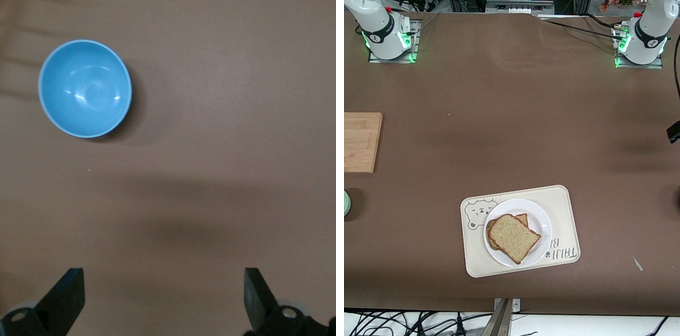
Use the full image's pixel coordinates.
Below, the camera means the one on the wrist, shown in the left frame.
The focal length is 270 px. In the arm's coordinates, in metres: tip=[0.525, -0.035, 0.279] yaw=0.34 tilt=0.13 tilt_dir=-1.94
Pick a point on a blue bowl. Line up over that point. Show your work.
Blue bowl: pixel (85, 88)
Where the gripper would land: (191, 176)
Offset right in the picture ≈ -0.162 m
Offset up in the picture ≈ 0.143 m
Picture right, in the arm's axes = (cos(yaw), sin(yaw)) = (cos(0.34), sin(0.34)) = (0.943, 0.333)
Picture up, in the arm's axes = (-sin(yaw), cos(yaw)) = (-0.333, 0.943)
Move = offset right * picture right + offset up * picture up = -0.162 * (0.943, 0.333) + 0.143 * (-0.333, 0.943) = (-0.200, 0.081) m
Goal = tip + move = (0.525, -0.035) + (-0.200, 0.081) = (0.325, 0.046) m
Distance to move = sqrt((-0.200)^2 + 0.081^2) = 0.216 m
Lined up already (within 0.02 m)? 0.216 >= 0.02, so no
